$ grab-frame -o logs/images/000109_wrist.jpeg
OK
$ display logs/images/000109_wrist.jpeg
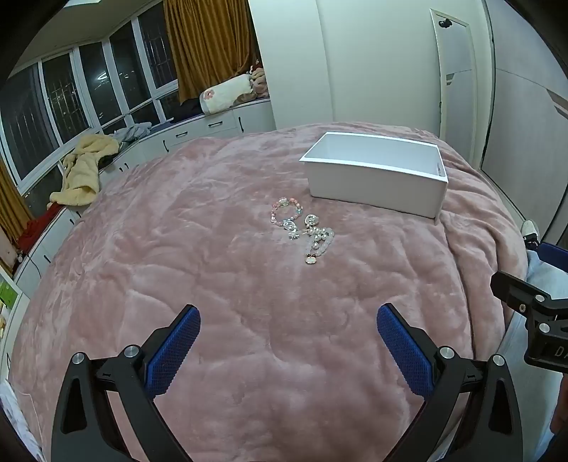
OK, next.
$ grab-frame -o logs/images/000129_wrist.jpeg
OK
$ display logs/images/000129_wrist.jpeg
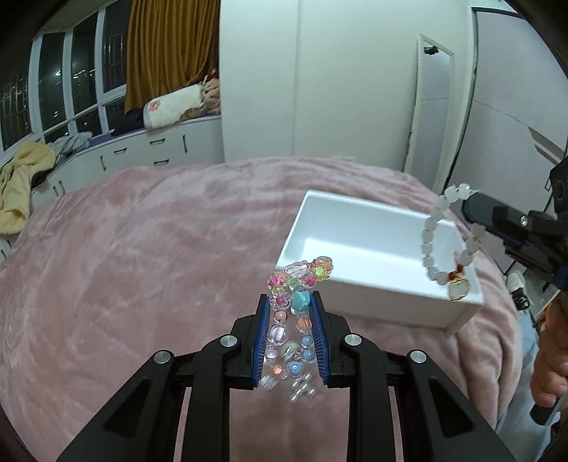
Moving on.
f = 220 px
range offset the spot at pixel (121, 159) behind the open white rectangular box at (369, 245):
863 mm
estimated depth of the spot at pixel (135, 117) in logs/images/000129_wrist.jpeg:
1171 mm
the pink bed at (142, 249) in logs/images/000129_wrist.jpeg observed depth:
364 mm
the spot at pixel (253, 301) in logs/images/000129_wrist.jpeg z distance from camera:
317 mm
